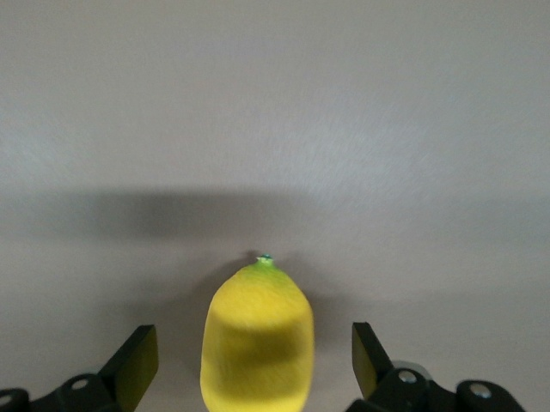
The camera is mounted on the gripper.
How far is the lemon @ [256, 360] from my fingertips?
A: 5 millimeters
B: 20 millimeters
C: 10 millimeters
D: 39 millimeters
B
